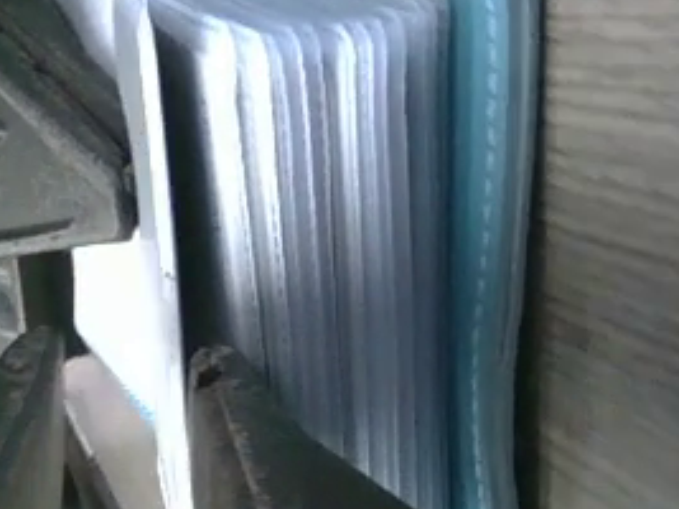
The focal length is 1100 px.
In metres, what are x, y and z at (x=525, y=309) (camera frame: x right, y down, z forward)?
(0.020, 0.006, 0.129)

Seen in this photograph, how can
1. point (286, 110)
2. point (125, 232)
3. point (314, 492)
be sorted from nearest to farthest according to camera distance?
point (314, 492) < point (286, 110) < point (125, 232)

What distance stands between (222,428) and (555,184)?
0.042 m

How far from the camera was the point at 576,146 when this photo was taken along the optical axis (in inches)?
4.45

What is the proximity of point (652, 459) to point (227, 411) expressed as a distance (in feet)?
0.135

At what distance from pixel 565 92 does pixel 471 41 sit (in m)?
0.012

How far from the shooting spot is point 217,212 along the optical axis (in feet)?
0.430

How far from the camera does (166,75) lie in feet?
0.459

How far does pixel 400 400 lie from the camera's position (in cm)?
13.4

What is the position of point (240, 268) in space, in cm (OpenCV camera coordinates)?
(-1.2, 0.2, 12.8)

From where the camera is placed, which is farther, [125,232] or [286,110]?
[125,232]

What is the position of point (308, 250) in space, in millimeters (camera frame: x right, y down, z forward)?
(-4, 0, 125)

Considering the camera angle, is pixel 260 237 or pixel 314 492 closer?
pixel 314 492

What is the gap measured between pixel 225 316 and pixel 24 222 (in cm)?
8.2

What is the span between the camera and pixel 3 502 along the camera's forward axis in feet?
0.322

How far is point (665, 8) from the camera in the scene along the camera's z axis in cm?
9.7

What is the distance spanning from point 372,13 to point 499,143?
0.063 feet

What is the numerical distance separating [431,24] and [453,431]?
0.160 feet

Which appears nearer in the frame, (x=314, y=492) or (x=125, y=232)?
(x=314, y=492)

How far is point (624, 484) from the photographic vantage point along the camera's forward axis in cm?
11.8

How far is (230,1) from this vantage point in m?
0.134

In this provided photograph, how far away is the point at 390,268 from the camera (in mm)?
128

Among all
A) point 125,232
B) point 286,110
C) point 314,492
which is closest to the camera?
point 314,492
